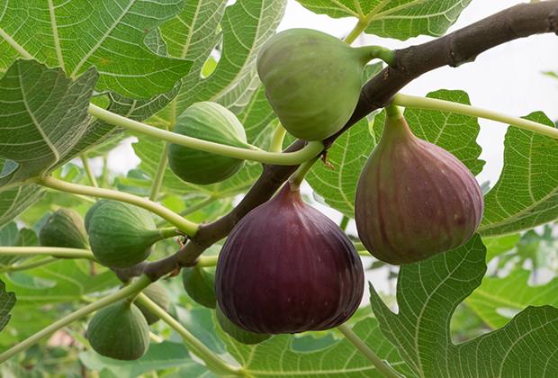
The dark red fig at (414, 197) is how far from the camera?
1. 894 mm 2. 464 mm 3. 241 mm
2

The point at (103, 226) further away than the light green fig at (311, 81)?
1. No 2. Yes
2

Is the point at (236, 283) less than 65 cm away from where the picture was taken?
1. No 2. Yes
2

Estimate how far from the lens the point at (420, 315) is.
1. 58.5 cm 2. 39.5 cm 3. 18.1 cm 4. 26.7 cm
1

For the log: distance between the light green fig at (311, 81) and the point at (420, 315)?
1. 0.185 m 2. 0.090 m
1

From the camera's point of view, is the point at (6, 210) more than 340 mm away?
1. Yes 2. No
1

